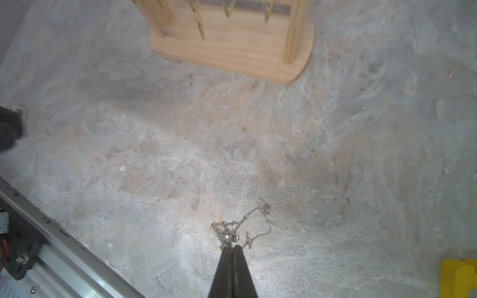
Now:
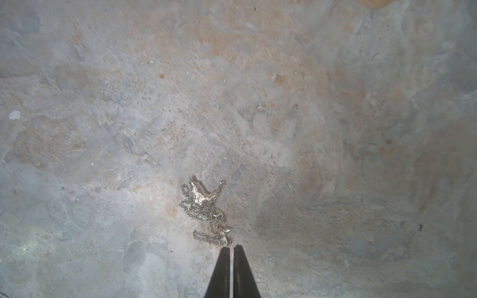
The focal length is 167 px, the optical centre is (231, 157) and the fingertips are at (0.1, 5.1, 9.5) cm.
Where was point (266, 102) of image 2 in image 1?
[238, 141]
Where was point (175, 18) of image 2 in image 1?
[191, 111]
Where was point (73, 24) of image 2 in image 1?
[147, 124]
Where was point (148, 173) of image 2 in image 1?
[182, 188]
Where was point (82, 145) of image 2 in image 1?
[150, 178]
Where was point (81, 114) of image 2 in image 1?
[150, 163]
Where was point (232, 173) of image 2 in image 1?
[225, 182]
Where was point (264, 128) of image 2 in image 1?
[239, 155]
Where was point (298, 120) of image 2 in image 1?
[257, 147]
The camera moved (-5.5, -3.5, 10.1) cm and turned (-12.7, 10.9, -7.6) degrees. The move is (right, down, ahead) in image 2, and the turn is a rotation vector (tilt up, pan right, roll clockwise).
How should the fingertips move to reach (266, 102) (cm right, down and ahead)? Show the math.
Same point in image 1: (238, 141)
Lens distortion: small
Without the rotation = (238, 141) rotated by (12.7, -10.9, 7.6) degrees = (210, 101)
Shift in x = 210 - 266 = -56 px
Pixels from centre = 210 - 231 = -21 px
Depth = (focal length × move right - pixels from centre × move ahead) / shift = (167 × (-5.5) - (-21) × 10.1) / (-56) = (-918.5 - (-212.1)) / (-56) = -706.4 / (-56) = 12.6 cm
Right of the camera ≈ 2.7 cm
Down from the camera ≈ -3.9 cm
From the fingertips = (right, down, depth) - fingertips = (2.7, -3.9, 12.6) - (0.1, 5.1, 9.5) = (2.6, -9.0, 3.1) cm
Between the fingers? no
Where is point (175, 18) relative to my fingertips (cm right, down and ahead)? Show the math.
Same point in image 1: (191, 111)
Lens distortion: small
Without the rotation = (191, 111) rotated by (12.7, -10.9, 7.6) degrees = (160, 55)
Shift in y = 55 - 18 = 37 px
Pixels from centre = 55 - 157 = -102 px
Depth = (focal length × move down - pixels from centre × move ahead) / shift = (167 × (-3.5) - (-102) × 10.1) / 37 = (-584.5 - (-1030.2)) / 37 = 445.7 / 37 = 12.0 cm
Right of the camera ≈ -4.0 cm
Down from the camera ≈ -9.3 cm
From the fingertips = (right, down, depth) - fingertips = (-4.0, -9.3, 12.0) - (0.1, 5.1, 9.5) = (-4.1, -14.4, 2.5) cm
Between the fingers? no
